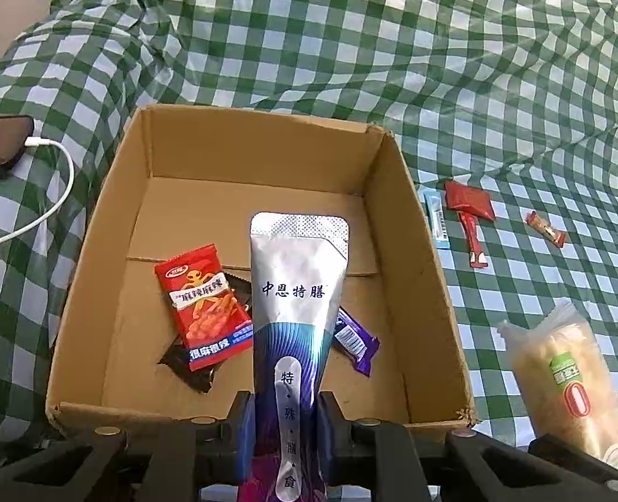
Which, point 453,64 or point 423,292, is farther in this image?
point 453,64

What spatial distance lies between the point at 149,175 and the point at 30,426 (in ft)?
1.030

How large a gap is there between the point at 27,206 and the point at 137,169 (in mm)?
145

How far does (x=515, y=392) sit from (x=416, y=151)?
1.291 feet

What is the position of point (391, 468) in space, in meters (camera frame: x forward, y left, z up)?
(0.076, -0.016, -0.041)

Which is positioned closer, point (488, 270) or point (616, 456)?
point (616, 456)

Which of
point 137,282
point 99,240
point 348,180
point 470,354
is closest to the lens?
point 99,240

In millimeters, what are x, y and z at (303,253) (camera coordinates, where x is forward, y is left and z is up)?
(164, 2, -1)

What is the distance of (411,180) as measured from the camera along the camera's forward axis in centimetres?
42.2

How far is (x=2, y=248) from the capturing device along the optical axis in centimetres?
28.2

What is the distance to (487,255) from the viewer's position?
1.827 ft

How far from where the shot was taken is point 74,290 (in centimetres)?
27.3

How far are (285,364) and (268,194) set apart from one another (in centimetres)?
38.5

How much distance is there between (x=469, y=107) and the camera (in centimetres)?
68.0

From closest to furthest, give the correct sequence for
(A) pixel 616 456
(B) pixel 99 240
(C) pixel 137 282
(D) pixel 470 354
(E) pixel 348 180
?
1. (A) pixel 616 456
2. (B) pixel 99 240
3. (C) pixel 137 282
4. (D) pixel 470 354
5. (E) pixel 348 180

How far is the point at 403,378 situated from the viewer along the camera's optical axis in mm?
379

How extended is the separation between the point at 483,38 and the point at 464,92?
108mm

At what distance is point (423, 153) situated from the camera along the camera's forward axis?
663 millimetres

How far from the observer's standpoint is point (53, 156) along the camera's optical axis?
14.22 inches

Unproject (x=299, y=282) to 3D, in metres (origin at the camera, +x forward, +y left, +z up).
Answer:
(0.159, 0.003, -0.011)

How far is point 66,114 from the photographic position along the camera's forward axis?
0.401 meters

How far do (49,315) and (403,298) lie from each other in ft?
1.068
